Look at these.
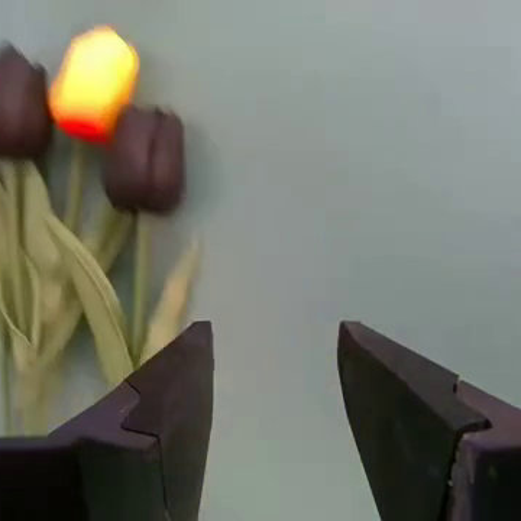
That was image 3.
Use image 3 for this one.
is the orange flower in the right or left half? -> Left.
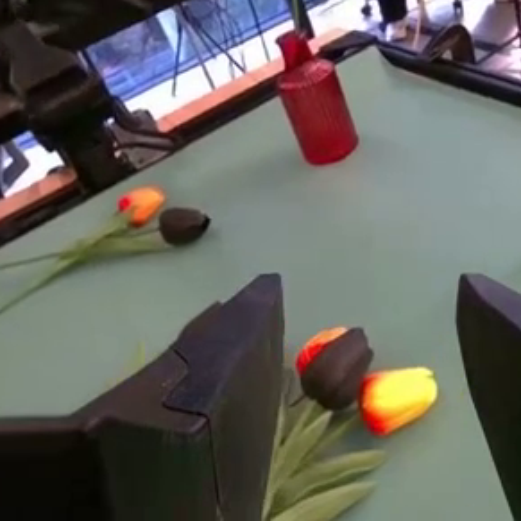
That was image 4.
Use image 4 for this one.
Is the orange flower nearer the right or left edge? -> Right.
